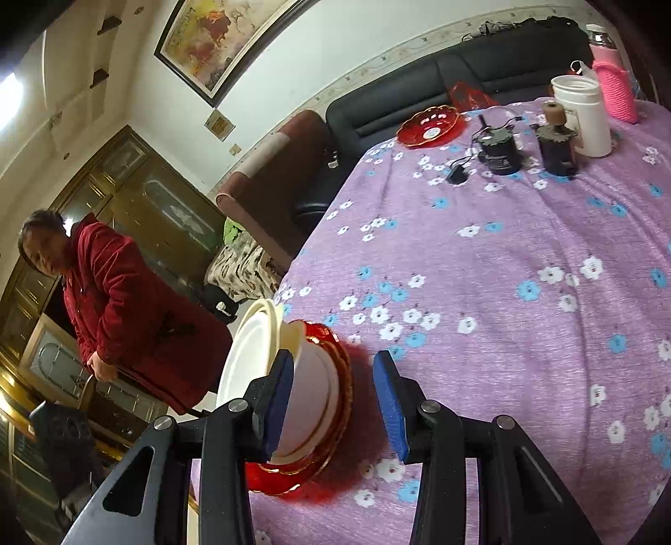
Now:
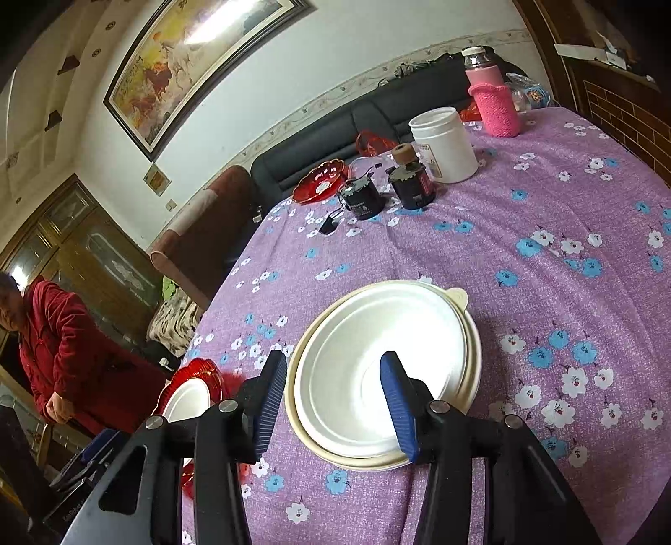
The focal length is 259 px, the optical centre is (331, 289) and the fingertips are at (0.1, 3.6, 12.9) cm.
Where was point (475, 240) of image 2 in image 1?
[630, 229]
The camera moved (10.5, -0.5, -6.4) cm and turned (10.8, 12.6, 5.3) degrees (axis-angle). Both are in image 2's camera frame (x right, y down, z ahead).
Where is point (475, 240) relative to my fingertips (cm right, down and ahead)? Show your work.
Match in image 1: (630, 229)
Lens distortion: too large to triangulate
Estimated depth ~ 25.2 cm
Right of the camera ~ 16.1 cm
Down from the camera ~ -5.4 cm
From the fingertips = (right, down, depth) - fingertips = (16.1, -5.4, 25.2) - (0.1, 3.6, 12.9) = (16.0, -9.0, 12.3) cm
Between the fingers? no
